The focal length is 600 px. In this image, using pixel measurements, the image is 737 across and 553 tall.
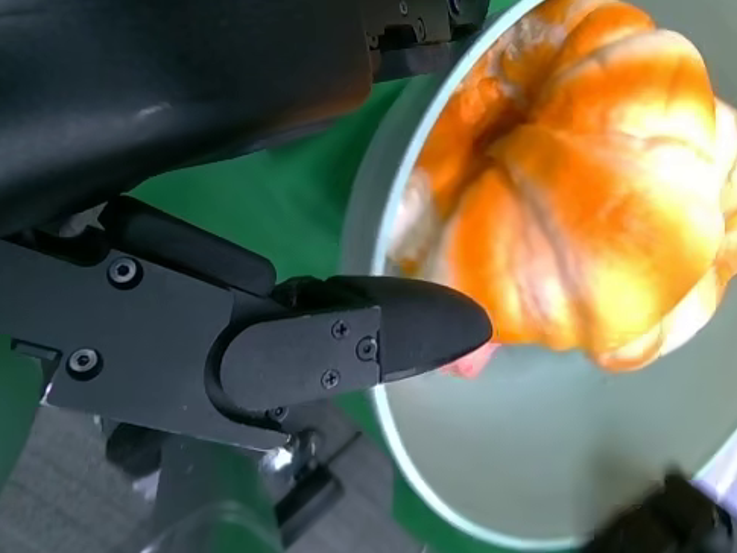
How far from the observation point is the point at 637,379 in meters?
0.265

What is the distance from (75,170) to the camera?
72mm

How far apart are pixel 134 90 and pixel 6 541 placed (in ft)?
3.615

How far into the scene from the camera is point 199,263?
11.4cm

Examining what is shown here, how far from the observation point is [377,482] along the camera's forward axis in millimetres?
1157

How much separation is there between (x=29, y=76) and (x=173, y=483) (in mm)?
512

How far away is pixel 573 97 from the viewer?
6.26 inches

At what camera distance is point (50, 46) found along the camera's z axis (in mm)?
66

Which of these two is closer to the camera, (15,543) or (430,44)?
(430,44)

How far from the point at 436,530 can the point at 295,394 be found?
0.973 feet

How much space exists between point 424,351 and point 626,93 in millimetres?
90

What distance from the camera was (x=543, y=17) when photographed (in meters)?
0.166

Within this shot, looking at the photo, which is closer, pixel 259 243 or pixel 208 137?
pixel 208 137

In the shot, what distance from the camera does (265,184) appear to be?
0.751 ft

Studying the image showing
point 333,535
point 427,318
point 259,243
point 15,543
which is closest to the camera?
point 427,318

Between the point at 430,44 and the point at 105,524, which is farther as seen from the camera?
the point at 105,524

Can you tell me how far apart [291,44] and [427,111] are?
6.5 cm

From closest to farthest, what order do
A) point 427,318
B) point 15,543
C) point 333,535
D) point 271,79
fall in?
1. point 271,79
2. point 427,318
3. point 15,543
4. point 333,535

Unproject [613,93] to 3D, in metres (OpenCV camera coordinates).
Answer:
(0.065, -0.049, 0.155)

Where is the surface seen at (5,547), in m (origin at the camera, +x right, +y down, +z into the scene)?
(-0.563, 0.421, 0.937)

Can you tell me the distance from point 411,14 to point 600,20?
64 millimetres

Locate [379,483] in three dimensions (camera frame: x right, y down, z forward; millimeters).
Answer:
(21, 401, 1158)

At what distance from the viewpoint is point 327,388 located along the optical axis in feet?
0.383
